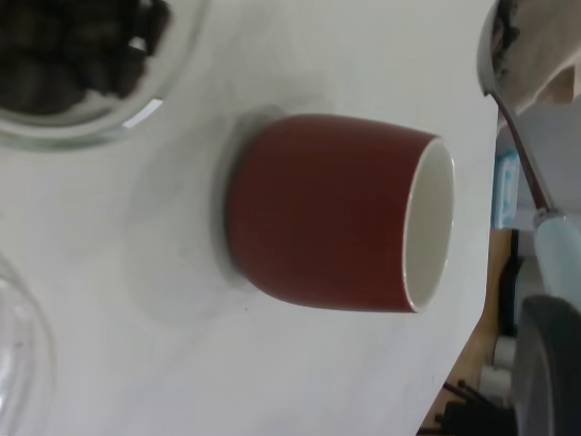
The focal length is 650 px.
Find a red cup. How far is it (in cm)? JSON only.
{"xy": [333, 210], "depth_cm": 27.0}
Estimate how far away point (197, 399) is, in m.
0.298
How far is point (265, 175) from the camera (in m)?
0.285
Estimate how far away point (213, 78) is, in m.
0.281
